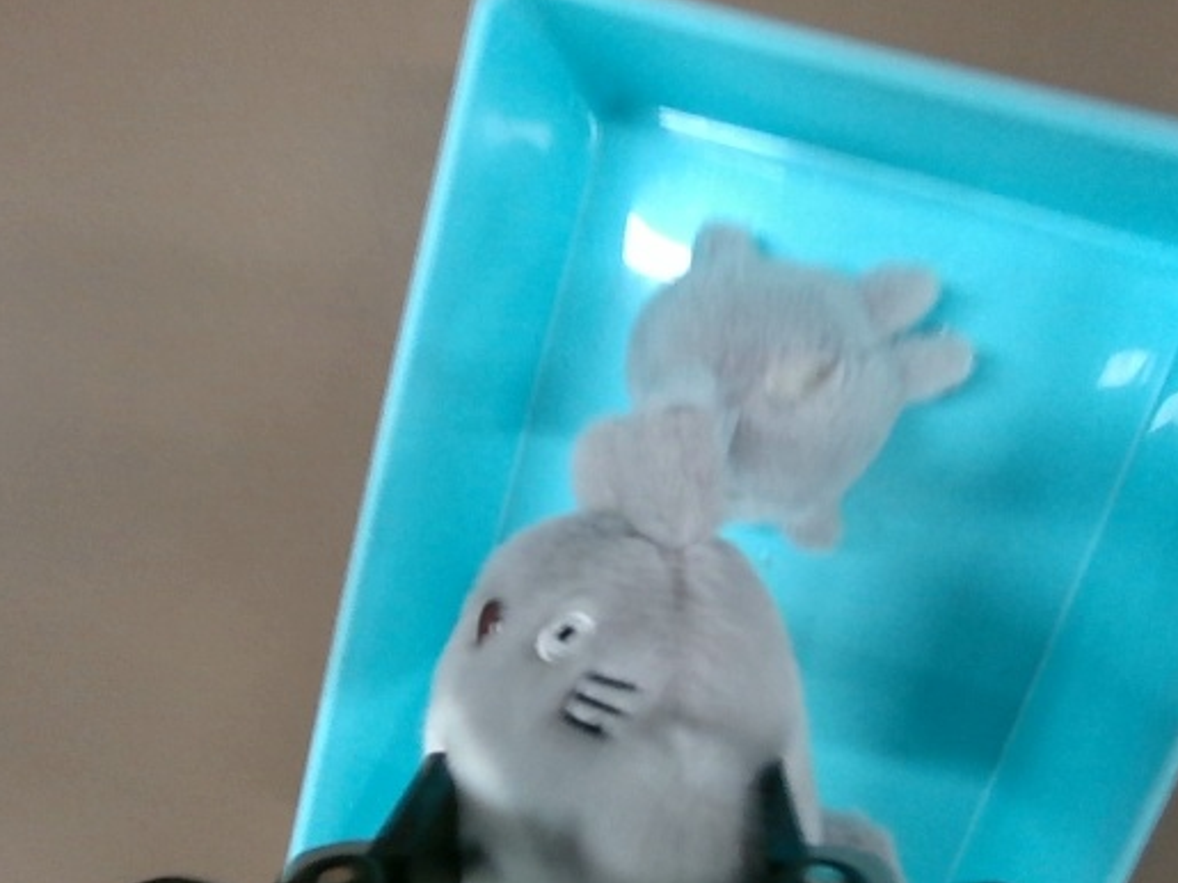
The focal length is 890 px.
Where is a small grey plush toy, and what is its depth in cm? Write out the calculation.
Pixel: (799, 355)
Opposite edges: (682, 277), (884, 437)
Apparent size = √((884 − 682)² + (437 − 277)²) = 258 px
Actual size ≈ 7.4 cm
Depth = focal length × actual size ÷ apparent size = 890 × 7.4 ÷ 258 = 25.5 cm
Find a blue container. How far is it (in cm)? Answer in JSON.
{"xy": [1023, 625], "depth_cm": 33.2}
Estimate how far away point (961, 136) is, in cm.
25.4
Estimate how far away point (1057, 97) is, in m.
0.299
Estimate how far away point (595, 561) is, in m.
0.165
